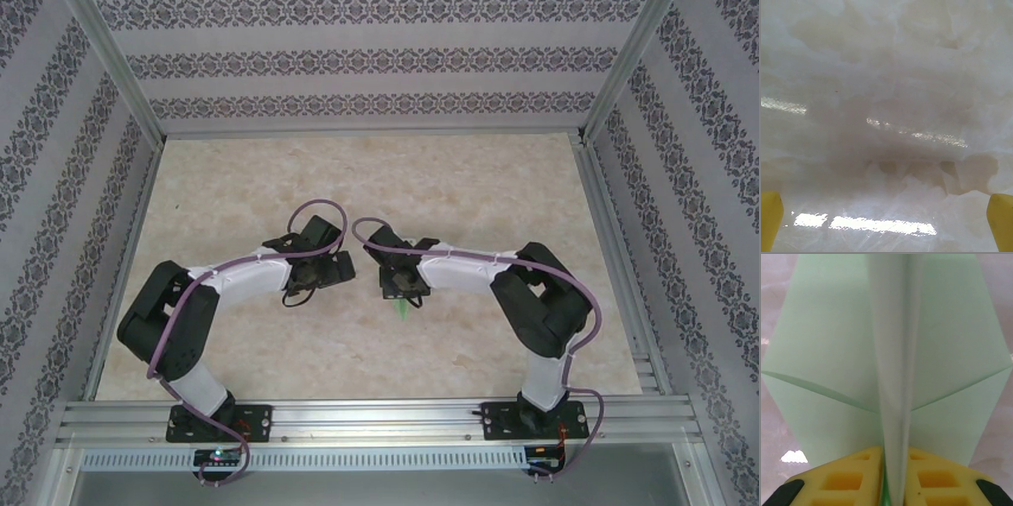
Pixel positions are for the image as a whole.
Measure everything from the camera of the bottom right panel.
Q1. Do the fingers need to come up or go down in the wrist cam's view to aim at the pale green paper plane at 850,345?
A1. Go up.

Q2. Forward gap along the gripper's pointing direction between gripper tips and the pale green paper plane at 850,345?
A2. 0.017 m along the approach axis.

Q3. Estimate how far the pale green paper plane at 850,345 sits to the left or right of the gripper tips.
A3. Looks like 0.016 m to the left.

